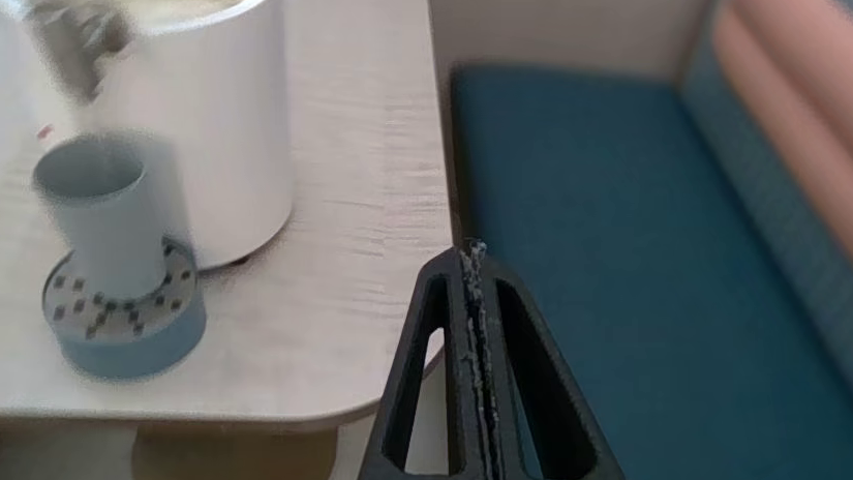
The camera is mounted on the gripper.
viewer distance to the perforated drip tray near (124, 335) = 50 centimeters.
the cup near (119, 237) camera distance = 47 centimeters.
required jaw opening for the cup near (119, 237) = 7 centimeters.
the cup near (119, 237) length = 13 centimeters.
